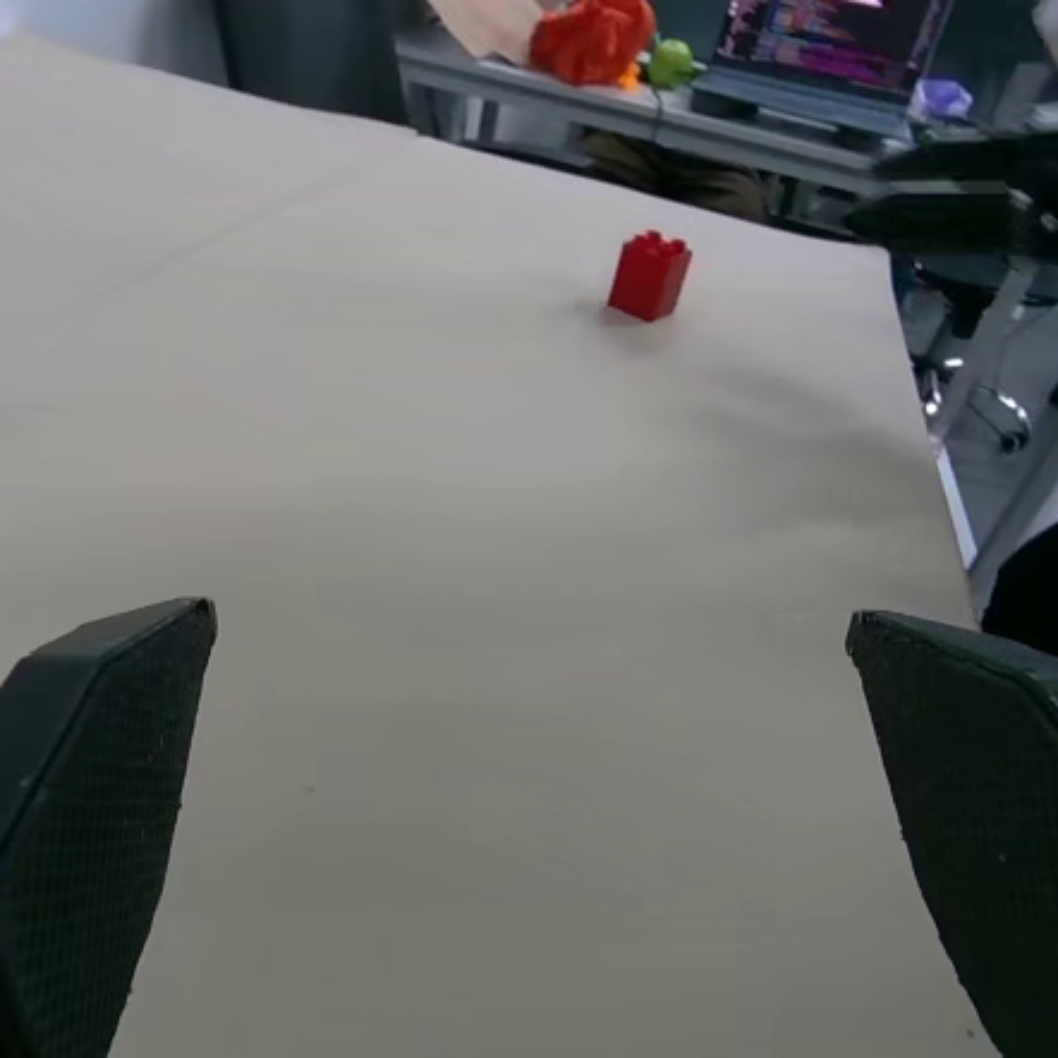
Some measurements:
What's the red cube at (647, 271)'s width? (Unit: m) Just about 0.039 meters.
